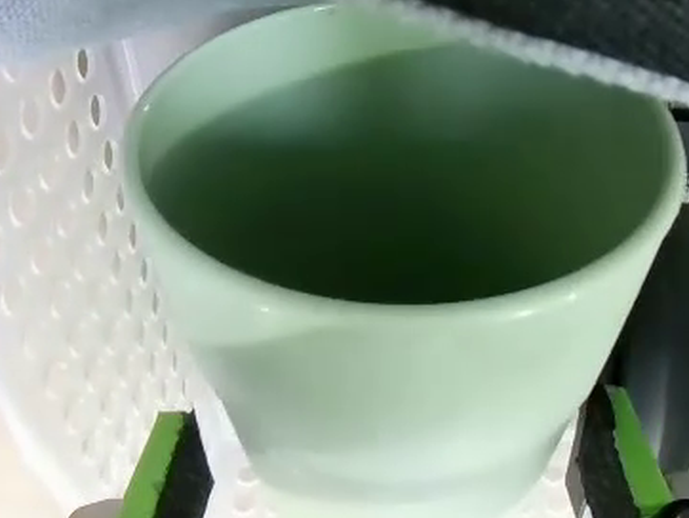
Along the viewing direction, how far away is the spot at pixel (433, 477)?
Depth: 9.9 centimetres.
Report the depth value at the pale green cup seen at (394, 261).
Close to 14.4 centimetres.
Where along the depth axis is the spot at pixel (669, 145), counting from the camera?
Maybe 8.7 centimetres.
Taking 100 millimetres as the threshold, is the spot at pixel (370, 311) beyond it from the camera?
no
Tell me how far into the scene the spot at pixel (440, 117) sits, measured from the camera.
I'd estimate 12.4 centimetres.
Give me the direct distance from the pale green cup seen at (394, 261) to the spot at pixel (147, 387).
Best guess: 8.3 centimetres.
